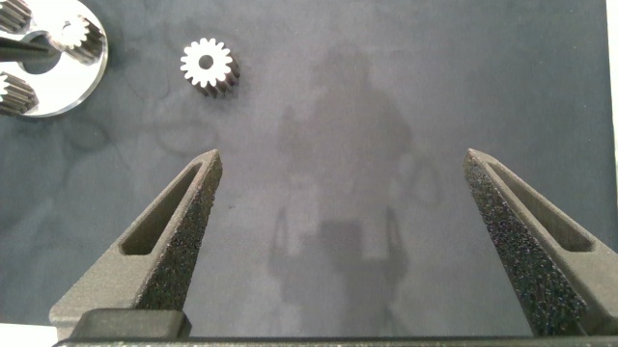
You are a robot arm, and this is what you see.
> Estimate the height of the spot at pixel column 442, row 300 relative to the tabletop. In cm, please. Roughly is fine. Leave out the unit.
0
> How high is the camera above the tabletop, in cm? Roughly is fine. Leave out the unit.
31
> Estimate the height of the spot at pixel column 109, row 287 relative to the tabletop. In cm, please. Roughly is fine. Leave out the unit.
24
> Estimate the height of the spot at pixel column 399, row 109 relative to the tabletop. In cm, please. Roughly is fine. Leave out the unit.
0
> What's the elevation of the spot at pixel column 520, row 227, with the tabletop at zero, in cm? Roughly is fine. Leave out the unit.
22
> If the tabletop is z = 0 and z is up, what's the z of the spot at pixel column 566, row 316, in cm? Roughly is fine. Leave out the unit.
24
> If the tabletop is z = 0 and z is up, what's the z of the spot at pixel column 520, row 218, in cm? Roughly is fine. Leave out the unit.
22
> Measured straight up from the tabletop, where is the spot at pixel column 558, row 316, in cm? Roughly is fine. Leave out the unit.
23
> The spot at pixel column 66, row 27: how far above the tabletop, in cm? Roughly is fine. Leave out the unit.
4
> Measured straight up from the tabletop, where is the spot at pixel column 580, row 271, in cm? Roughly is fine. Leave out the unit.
24
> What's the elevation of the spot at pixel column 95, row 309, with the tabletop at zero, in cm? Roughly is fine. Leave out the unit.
25
